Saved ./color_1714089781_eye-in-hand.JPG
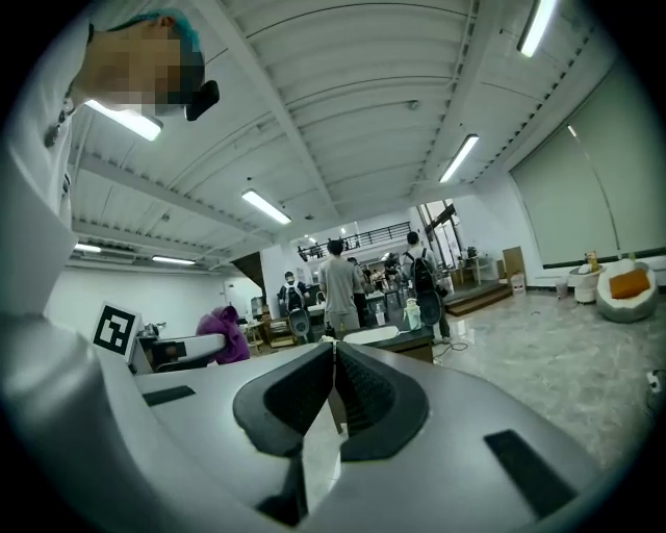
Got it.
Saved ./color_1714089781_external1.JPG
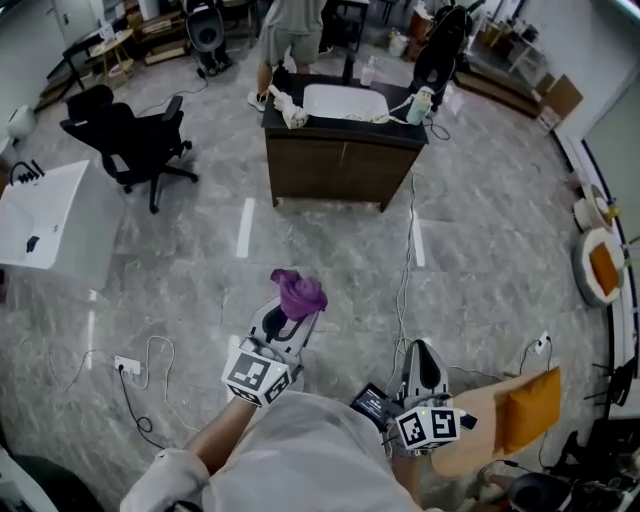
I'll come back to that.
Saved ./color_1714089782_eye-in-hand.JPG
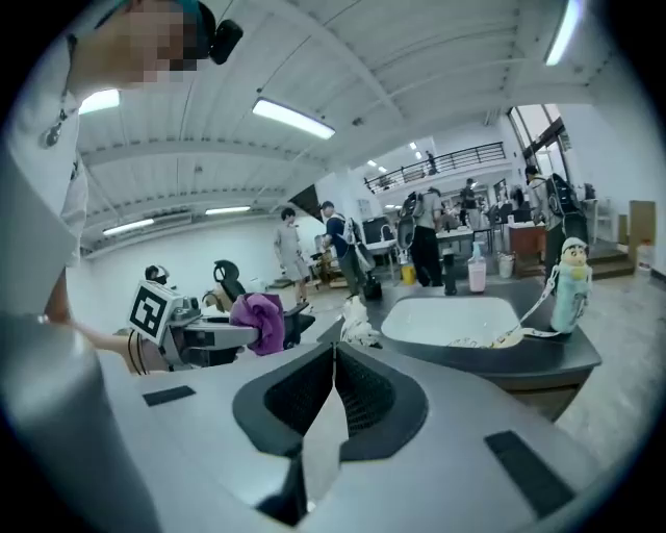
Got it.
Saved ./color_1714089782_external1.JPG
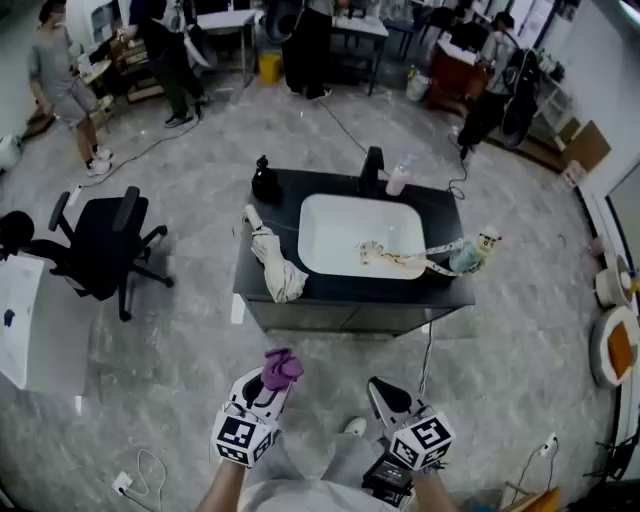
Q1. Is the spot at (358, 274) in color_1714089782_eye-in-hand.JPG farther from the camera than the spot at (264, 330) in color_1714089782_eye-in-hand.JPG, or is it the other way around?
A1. The spot at (358, 274) in color_1714089782_eye-in-hand.JPG, it's more distant.

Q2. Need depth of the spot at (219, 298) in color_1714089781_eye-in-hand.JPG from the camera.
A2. 4.67 meters, roughly.

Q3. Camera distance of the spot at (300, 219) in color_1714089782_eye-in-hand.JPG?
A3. 4.75 meters.

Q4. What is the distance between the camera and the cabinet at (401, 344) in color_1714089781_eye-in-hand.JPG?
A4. 0.92 meters, roughly.

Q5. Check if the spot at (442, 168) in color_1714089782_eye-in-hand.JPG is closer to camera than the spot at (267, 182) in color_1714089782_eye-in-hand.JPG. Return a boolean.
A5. true

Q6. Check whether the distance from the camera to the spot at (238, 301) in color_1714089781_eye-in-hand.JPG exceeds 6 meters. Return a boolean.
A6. false

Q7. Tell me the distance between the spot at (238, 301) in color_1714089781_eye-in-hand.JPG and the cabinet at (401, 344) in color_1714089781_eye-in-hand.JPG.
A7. Estimated: 5.17 meters.

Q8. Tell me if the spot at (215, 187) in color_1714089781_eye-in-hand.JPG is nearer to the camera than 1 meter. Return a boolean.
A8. false

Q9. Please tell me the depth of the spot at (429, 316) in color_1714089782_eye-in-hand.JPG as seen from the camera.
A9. I'd estimate 0.46 meters.

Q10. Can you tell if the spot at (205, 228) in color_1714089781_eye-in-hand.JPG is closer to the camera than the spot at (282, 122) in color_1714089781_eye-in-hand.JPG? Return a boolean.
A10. false

